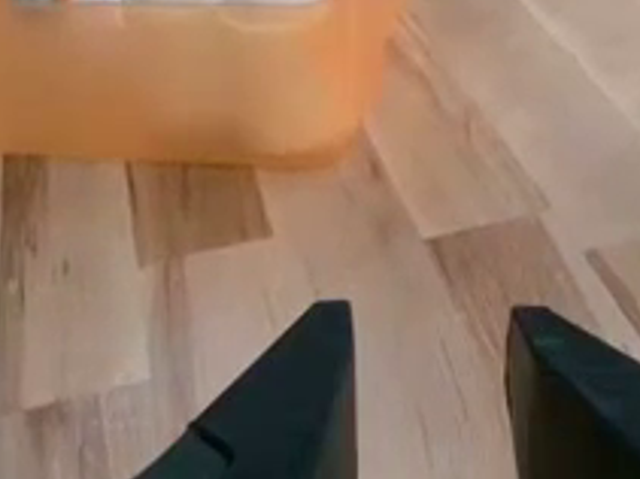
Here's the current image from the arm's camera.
How far away from the viewer does point (x=580, y=392) sit? -> About 8.3 centimeters.
How far away from the viewer does point (x=307, y=195) sit? -> About 33.2 centimeters.
How far away from the viewer does point (x=310, y=131) sit? -> About 33.1 centimeters.
How far away from the viewer does point (x=465, y=362) sit? -> About 26.6 centimeters.
How far away from the viewer does point (x=62, y=25) sit? -> About 31.4 centimeters.
How far away from the viewer does point (x=495, y=380) sit? -> About 26.1 centimeters.
the camera and point (x=216, y=422) less than 16 centimeters apart? -> Yes.
Calculate the distance from point (x=216, y=422) to point (x=495, y=380). -> About 19.1 centimeters.
